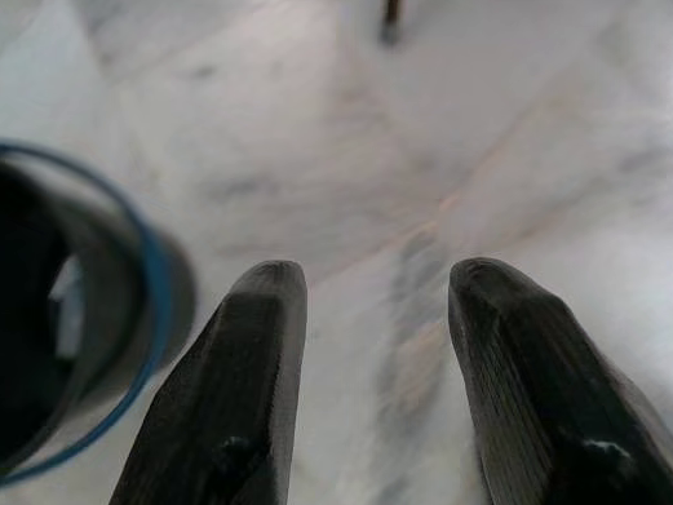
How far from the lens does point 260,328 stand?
6.9 centimetres

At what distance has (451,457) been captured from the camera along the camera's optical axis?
63.4cm

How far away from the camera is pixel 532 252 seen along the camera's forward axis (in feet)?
2.07

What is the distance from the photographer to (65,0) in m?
0.80

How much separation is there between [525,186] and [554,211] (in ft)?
0.15

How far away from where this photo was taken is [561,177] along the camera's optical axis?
0.63 meters

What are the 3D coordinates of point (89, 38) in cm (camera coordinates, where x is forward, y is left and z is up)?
(78.6, 37.1, 32.3)

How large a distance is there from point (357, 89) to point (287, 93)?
94 mm

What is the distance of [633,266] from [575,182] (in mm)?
118

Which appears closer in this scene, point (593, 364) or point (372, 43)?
point (593, 364)

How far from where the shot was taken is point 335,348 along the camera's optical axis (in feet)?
2.18

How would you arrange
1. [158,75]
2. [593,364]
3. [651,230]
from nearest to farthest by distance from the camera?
[593,364] < [651,230] < [158,75]

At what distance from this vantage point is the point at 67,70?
2.589 ft

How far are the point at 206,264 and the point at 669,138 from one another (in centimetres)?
59.1

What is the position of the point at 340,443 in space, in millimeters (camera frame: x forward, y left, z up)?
(657, -5, -236)

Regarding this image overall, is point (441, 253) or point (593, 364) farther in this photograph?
point (441, 253)

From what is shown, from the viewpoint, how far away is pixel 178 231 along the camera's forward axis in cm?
71.0

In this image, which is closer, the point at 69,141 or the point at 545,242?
the point at 545,242

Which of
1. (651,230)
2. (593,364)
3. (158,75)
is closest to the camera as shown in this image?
(593,364)

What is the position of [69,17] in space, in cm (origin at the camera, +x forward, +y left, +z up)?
(79.6, 40.8, 35.9)

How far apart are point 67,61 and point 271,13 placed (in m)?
0.33

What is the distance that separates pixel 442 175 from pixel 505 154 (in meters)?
0.08

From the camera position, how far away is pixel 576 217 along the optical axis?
0.62m
